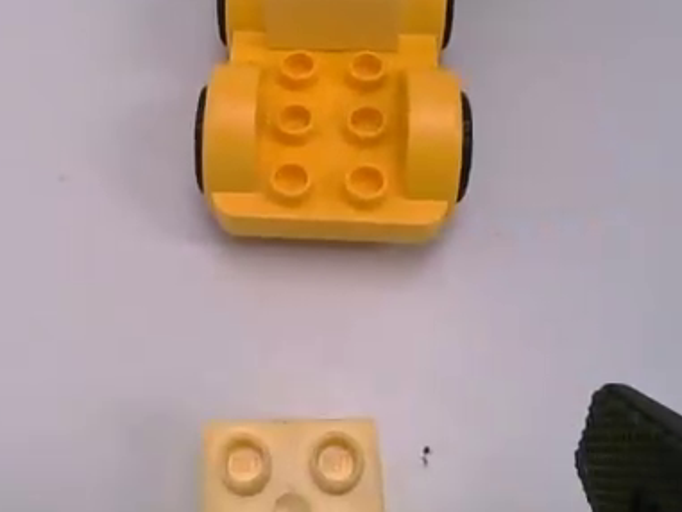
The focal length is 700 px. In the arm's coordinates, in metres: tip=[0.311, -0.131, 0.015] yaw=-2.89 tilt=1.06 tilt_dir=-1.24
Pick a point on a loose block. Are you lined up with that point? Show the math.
Loose block: pixel (294, 507)
Spot straight below the gripper: (274, 476)
Error right in the picture ≈ 0.003 m
Error up in the picture ≈ -0.005 m
Picture right, in the arm's axes = (cos(yaw), sin(yaw)) = (cos(-2.89), sin(-2.89)) = (-0.969, -0.249)
Picture up, in the arm's axes = (-sin(yaw), cos(yaw)) = (0.249, -0.969)
Move = error right · picture right + error up · picture up = 0.003 · (-0.969, -0.249) + (-0.005) · (0.249, -0.969) = (-0.004, 0.004) m
Goal = tip + move = (0.311, -0.131) + (-0.004, 0.004) = (0.307, -0.127) m
Distance to move = √((-0.004)² + 0.004²) = 0.006 m
Lined up (within 0.02 m)? 0.006 < 0.02, so yes
